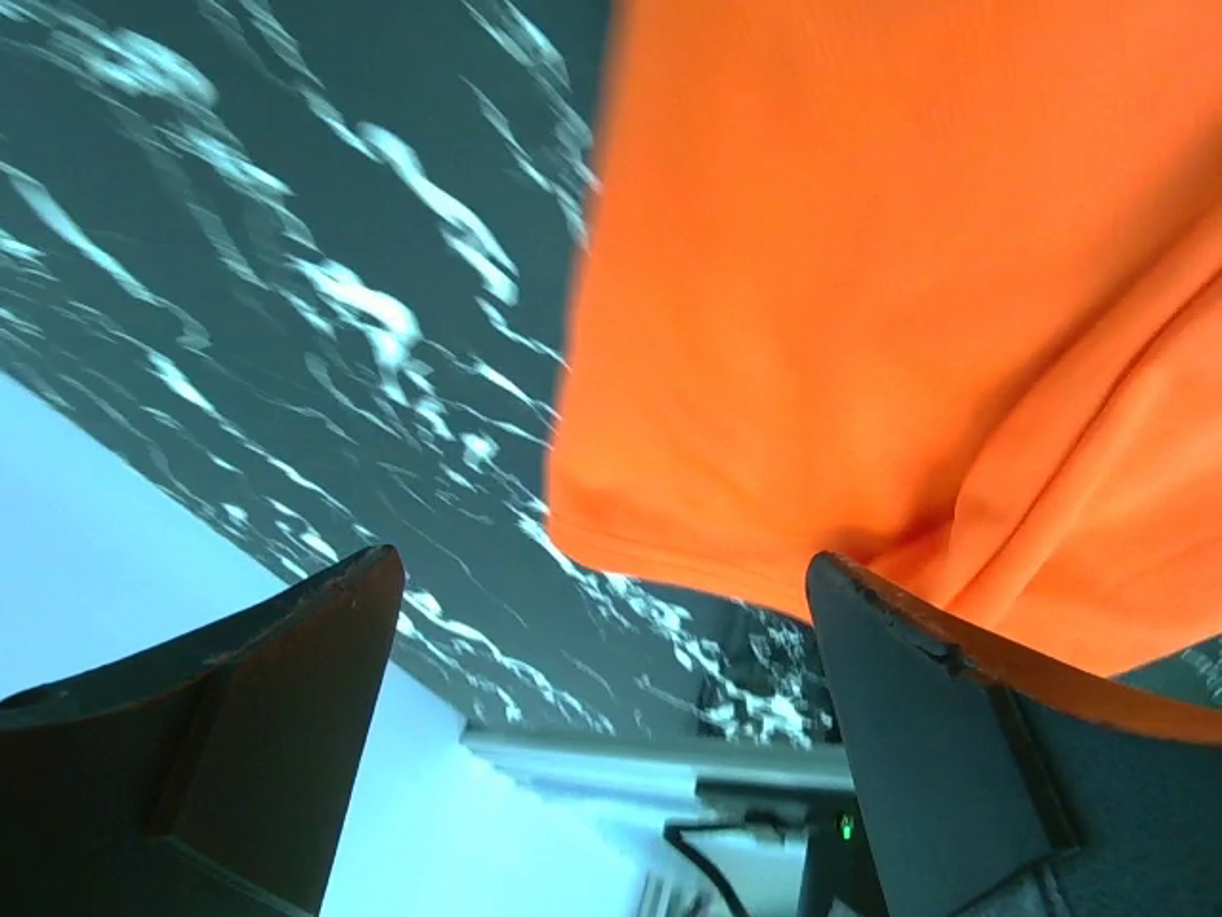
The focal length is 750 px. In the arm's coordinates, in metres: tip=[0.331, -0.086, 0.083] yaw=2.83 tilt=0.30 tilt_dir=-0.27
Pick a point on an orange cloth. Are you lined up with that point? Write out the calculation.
Orange cloth: pixel (898, 314)
Where the gripper would land: (690, 339)
Gap right in the image ~ 0.046 m
Gap up in the image ~ 0.022 m
Image right, in the arm's axes = (cos(yaw), sin(yaw)) = (cos(2.83), sin(2.83)) = (-0.952, 0.307)
Image up, in the arm's axes = (-sin(yaw), cos(yaw)) = (-0.307, -0.952)
Move = gap right * image right + gap up * image up = 0.046 * (-0.952, 0.307) + 0.022 * (-0.307, -0.952) = (-0.051, -0.007) m
Target = tip + move = (0.331, -0.086) + (-0.051, -0.007) = (0.280, -0.093) m
Length of the move = sqrt((-0.051)**2 + (-0.007)**2) = 0.051 m
Lined up (within 0.02 m)? 0.051 >= 0.02, so no
